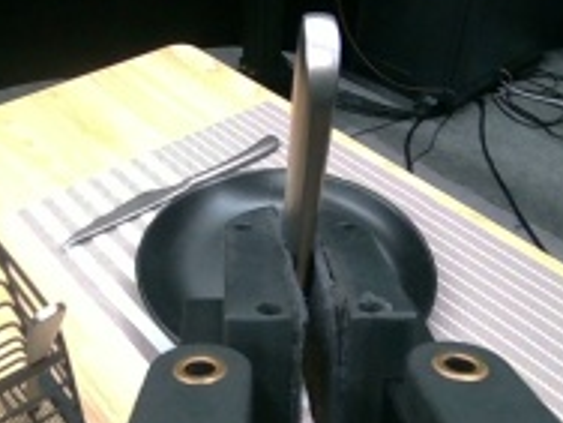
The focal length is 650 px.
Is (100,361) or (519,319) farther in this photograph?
(519,319)

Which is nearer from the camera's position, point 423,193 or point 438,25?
point 423,193

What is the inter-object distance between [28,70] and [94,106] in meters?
0.881

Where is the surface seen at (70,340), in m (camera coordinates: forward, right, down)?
(0.434, -0.144, 0.088)

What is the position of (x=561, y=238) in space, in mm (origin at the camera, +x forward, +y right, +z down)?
(1571, 652, 63)

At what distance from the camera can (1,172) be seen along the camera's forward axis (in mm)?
570

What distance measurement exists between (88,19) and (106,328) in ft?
3.927

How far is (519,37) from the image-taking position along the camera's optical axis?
1947 mm

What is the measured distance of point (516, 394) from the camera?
0.066 metres

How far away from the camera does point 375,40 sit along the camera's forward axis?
5.937ft

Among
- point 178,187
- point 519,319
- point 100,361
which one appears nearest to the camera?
point 100,361

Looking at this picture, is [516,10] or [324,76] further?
[516,10]

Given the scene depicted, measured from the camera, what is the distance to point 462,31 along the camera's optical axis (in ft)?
5.480

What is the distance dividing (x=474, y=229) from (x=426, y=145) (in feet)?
4.351

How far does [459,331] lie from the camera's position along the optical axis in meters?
0.460

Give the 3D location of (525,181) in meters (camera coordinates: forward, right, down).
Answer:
(1.731, 0.627, -0.077)

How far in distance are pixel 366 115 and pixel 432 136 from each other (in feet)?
0.638

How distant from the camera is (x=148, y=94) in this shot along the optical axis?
68.4cm

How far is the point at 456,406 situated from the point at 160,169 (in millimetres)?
541

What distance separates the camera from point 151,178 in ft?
1.890

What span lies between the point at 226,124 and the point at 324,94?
0.574m

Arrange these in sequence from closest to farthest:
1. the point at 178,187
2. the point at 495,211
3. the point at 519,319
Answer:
the point at 519,319, the point at 178,187, the point at 495,211

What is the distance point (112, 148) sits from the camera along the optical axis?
60.8 centimetres
